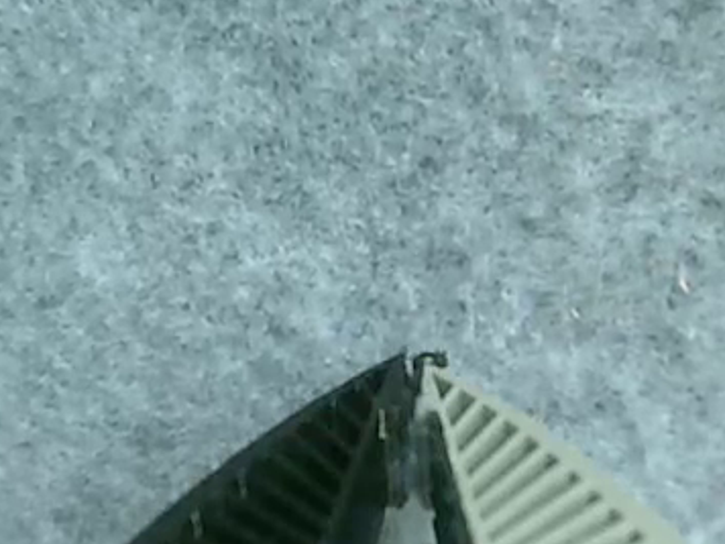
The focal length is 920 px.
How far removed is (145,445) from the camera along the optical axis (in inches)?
5.46

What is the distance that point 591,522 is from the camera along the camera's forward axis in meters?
0.092

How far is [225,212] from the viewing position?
132 millimetres

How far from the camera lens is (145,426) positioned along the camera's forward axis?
5.44 inches

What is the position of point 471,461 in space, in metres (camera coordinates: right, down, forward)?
(0.013, 0.022, 0.105)

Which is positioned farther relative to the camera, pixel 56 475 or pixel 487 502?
pixel 56 475

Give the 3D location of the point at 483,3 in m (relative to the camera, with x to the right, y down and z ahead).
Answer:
(0.016, -0.036, 0.121)

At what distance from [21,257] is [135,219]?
18 mm

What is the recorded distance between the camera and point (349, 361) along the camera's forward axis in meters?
0.130

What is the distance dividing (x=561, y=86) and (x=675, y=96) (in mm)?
15

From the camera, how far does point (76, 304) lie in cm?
13.7

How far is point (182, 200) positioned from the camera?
133 millimetres

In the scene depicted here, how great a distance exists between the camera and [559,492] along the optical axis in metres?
0.097

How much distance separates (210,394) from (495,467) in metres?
0.049

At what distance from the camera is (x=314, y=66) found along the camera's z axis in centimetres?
12.7

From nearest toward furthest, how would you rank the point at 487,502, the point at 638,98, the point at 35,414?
1. the point at 487,502
2. the point at 638,98
3. the point at 35,414

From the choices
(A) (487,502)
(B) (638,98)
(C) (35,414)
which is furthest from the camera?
(C) (35,414)

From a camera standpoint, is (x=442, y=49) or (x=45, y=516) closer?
(x=442, y=49)

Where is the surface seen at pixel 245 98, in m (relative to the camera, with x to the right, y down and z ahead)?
(-0.016, -0.024, 0.129)

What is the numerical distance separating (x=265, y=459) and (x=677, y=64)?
0.072 m

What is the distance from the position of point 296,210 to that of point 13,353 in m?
0.047

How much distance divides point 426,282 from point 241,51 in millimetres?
41
